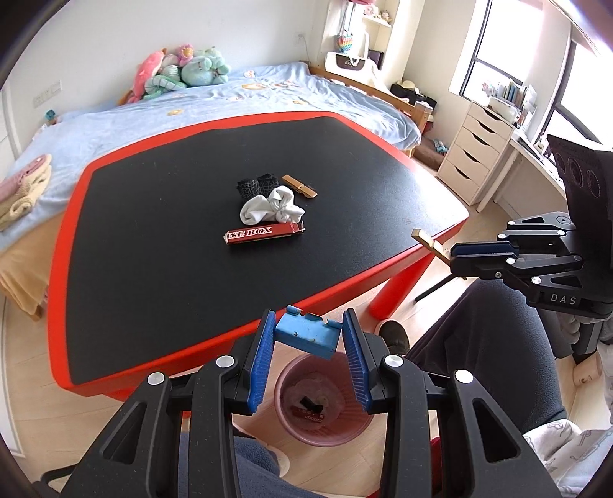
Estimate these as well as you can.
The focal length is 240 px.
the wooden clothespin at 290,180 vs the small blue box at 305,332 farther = The wooden clothespin
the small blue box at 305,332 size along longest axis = 3.1 cm
